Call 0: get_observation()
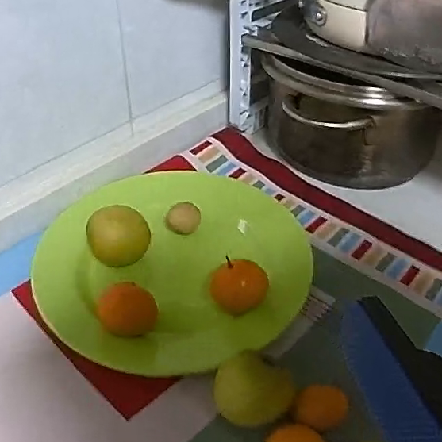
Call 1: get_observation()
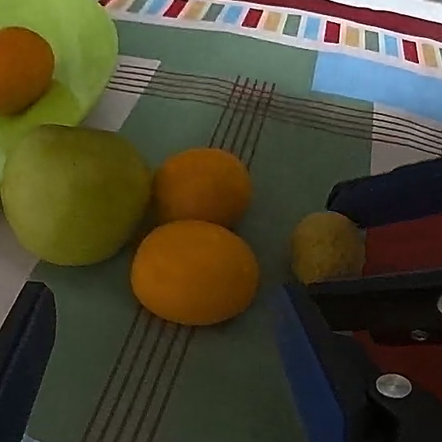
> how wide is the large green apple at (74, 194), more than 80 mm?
No
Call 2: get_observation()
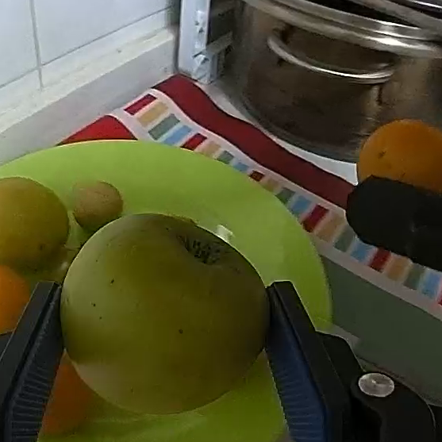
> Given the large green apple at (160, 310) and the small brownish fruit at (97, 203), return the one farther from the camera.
The small brownish fruit
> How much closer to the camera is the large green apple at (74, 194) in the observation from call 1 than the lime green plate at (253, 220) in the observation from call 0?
274 mm
